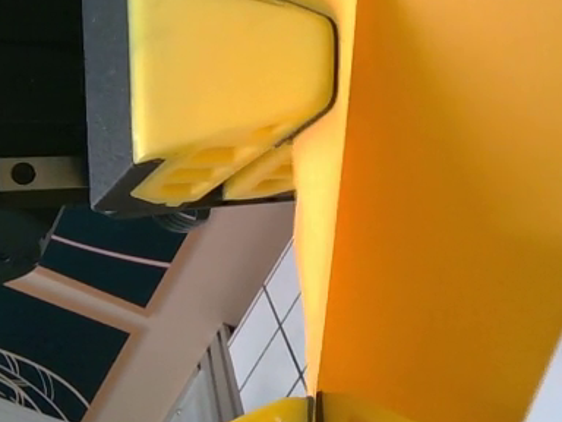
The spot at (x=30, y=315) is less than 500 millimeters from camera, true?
No
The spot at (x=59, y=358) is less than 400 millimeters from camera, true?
No
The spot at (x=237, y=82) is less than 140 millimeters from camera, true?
Yes
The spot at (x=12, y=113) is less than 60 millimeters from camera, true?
No
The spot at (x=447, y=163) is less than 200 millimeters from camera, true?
Yes
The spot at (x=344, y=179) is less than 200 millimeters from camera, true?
Yes
